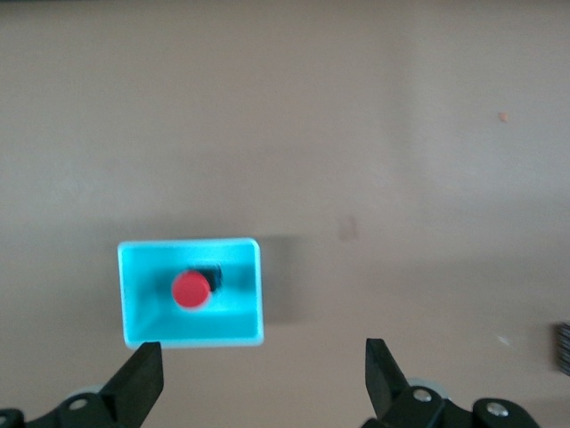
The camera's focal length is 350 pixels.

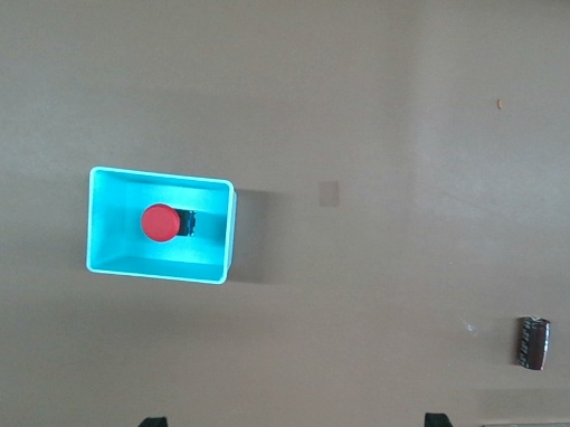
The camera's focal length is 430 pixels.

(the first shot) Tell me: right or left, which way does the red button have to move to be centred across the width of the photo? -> right
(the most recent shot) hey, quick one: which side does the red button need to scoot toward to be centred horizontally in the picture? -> right
